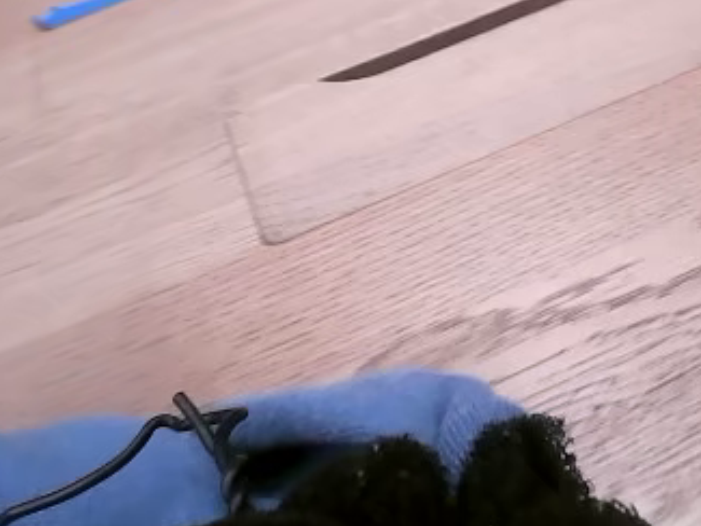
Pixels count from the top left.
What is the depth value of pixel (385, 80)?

~33.5 cm.

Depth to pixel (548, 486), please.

~9.7 cm.

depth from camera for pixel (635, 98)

~28.7 cm.

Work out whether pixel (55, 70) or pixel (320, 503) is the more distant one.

Pixel (55, 70).

